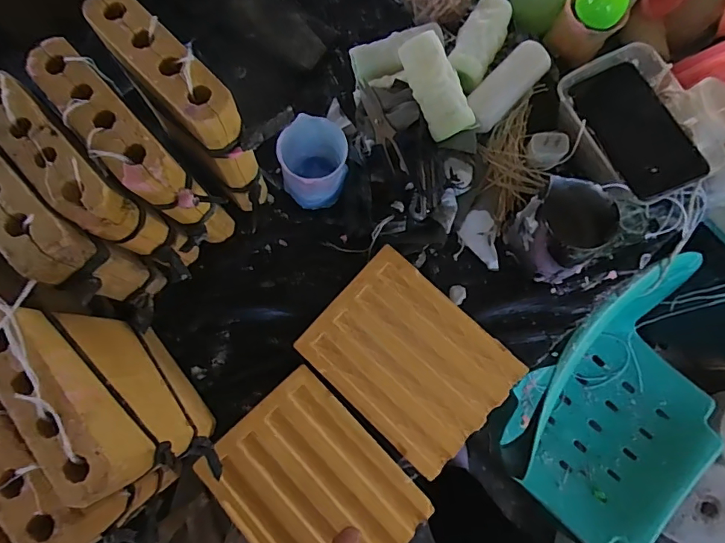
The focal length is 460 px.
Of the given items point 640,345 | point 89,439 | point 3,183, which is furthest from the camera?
point 640,345

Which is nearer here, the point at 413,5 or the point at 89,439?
the point at 89,439

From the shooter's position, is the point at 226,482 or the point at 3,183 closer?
the point at 3,183

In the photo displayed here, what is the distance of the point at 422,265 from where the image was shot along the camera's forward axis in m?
0.54

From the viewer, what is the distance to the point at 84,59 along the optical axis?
0.39 m

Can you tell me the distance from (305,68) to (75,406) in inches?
18.98

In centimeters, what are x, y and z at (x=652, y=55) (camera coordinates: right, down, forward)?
(31.5, -23.6, 51.6)

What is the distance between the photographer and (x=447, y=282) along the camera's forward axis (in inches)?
21.89

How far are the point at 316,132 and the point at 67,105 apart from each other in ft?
0.80

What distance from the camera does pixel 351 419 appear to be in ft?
1.65

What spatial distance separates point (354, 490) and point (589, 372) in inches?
22.97

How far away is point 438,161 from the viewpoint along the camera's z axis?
1.777 ft

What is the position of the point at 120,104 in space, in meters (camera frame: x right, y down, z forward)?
(-0.205, -0.141, 0.379)

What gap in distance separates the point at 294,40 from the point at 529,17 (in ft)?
1.00

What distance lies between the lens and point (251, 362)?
521 millimetres

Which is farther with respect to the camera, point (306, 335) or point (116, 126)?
point (306, 335)

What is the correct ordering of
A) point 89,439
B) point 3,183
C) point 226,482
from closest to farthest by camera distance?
point 89,439 → point 3,183 → point 226,482

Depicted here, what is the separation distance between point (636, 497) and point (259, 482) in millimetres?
712

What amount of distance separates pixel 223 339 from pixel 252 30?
41.8 cm

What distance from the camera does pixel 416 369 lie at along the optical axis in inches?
20.06

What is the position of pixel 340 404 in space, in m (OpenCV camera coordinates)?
(-0.025, 0.146, 0.503)

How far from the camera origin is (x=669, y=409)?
861 mm

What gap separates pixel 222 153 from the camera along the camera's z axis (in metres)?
0.42
